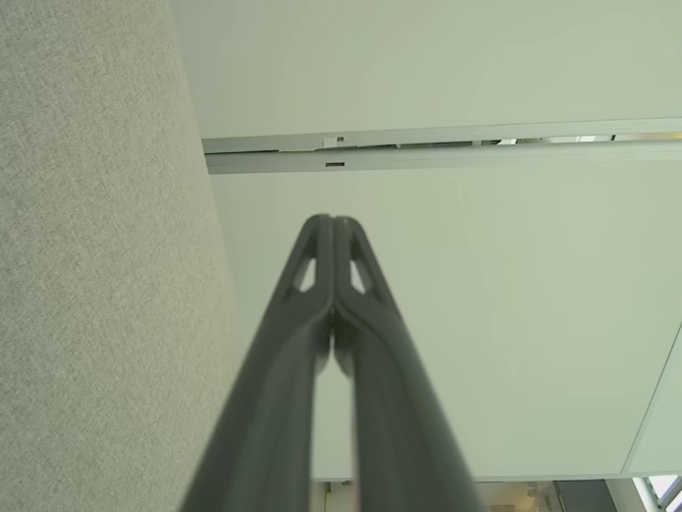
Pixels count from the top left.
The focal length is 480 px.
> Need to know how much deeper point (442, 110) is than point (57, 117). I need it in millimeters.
548 mm.
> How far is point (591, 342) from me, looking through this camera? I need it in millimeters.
1063 mm.
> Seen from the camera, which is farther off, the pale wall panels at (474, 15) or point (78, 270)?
The pale wall panels at (474, 15).
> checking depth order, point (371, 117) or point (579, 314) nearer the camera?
Point (371, 117).
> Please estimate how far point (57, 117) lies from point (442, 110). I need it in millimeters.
651 mm.
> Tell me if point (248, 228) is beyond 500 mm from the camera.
Yes.
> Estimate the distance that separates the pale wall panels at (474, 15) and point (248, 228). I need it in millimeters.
557 mm.
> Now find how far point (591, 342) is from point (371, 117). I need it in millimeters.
696 mm.
